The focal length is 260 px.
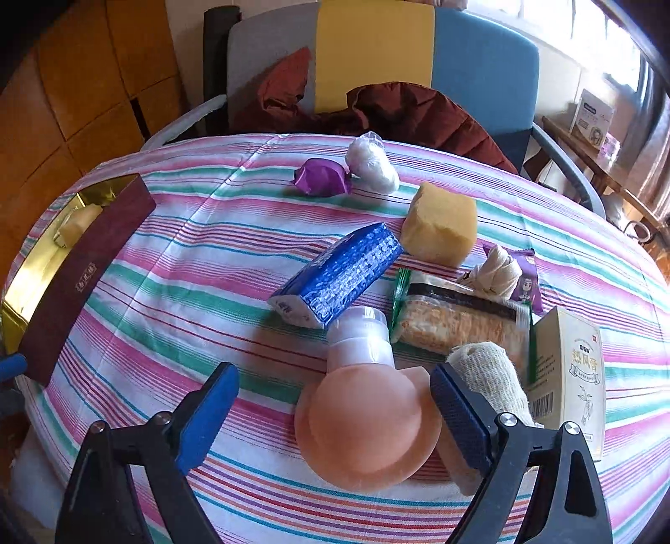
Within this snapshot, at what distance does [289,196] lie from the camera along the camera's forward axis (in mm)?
246

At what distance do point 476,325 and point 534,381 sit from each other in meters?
0.059

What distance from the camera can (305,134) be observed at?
35.0 centimetres

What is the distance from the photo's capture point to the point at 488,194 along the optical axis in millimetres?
258

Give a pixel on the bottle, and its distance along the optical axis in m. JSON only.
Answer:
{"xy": [359, 418], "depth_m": 0.098}

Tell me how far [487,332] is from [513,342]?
22 millimetres

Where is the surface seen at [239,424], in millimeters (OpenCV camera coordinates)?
(-55, 77, 130)

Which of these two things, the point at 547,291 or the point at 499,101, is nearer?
the point at 547,291

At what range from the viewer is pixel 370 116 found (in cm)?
44.1

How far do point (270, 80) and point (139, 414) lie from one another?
0.818 meters

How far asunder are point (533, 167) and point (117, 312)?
146.7 centimetres

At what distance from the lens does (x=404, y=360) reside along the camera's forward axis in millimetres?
154

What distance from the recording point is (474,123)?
36.1 centimetres

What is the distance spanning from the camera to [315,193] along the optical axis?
0.765 feet

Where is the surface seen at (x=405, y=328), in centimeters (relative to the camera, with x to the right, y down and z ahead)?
(4.3, 2.2, 14.9)

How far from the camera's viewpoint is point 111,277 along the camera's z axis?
19.8cm

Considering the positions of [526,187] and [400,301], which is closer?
[400,301]

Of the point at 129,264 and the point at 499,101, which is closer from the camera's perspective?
the point at 129,264
